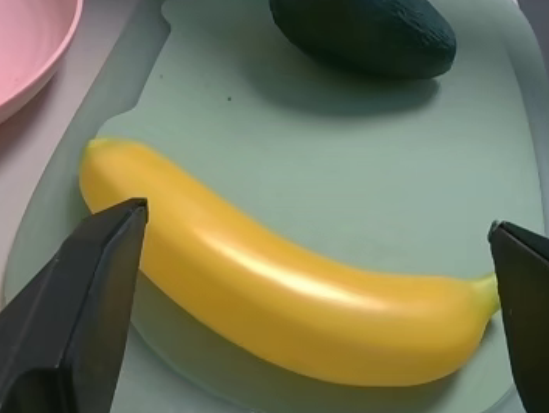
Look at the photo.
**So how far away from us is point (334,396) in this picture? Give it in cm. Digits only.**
19.0

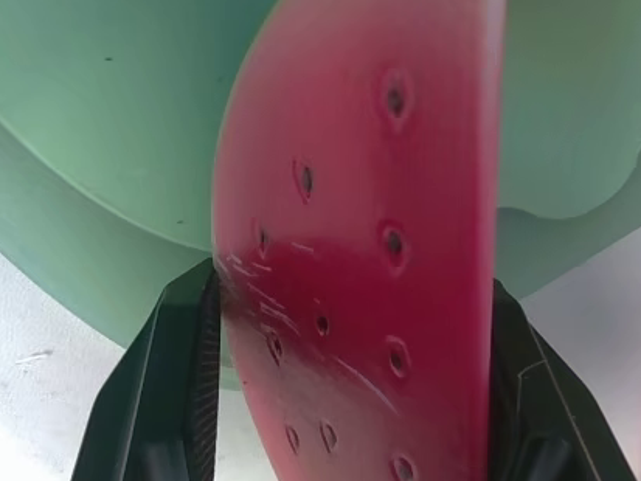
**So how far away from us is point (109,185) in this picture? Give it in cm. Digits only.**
12.2

